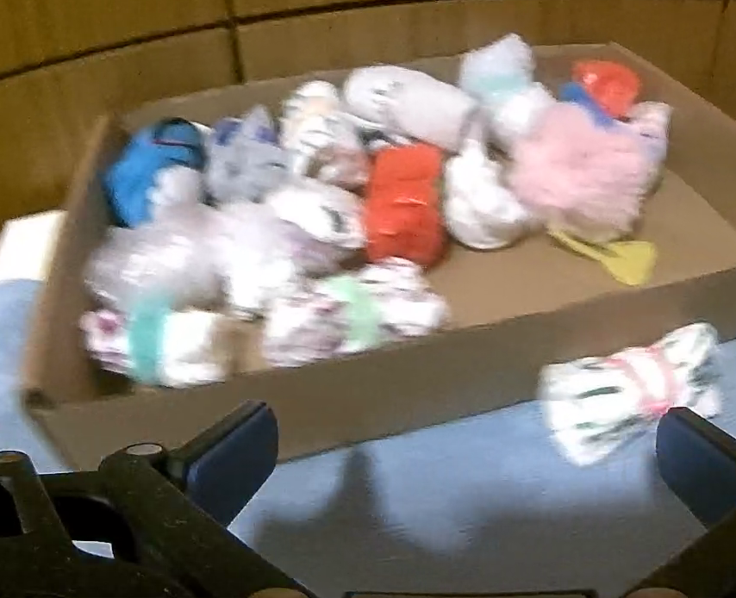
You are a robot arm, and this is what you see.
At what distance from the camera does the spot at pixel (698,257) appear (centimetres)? 27.2 cm.
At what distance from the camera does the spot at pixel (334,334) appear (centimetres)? 21.4 cm.
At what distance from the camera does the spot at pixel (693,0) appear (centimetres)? 36.3 cm.
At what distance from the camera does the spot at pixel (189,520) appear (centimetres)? 8.4 cm.
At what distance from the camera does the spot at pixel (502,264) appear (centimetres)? 27.8 cm.
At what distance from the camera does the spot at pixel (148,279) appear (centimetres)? 24.1 cm.
